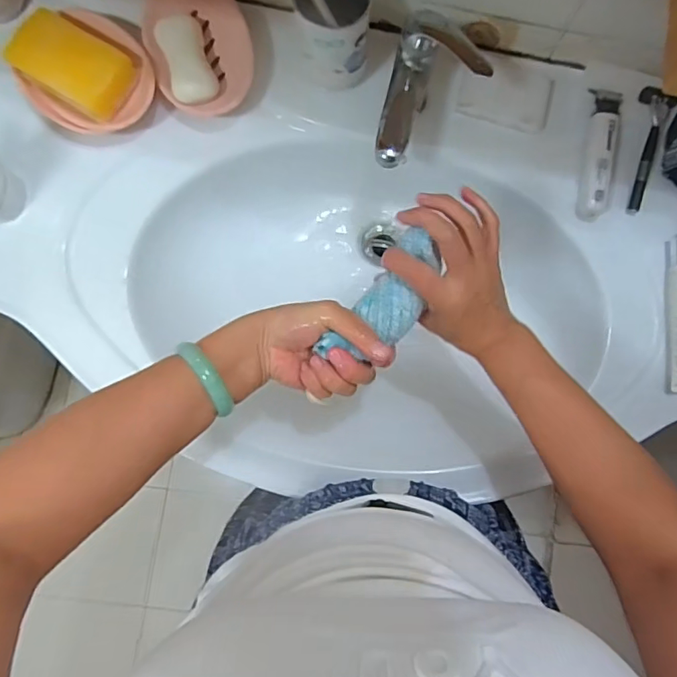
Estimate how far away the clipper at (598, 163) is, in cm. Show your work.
Endpoints: (607, 91), (592, 220)
Physical size ~ 15.3 cm
Size in the image = sqrt((607 - 592)**2 + (220 - 91)**2) = 130 px
Focal length ~ 520 px
Depth = focal length * physical size / size in the image = 520 * 15.3 / 130 = 61.2 cm
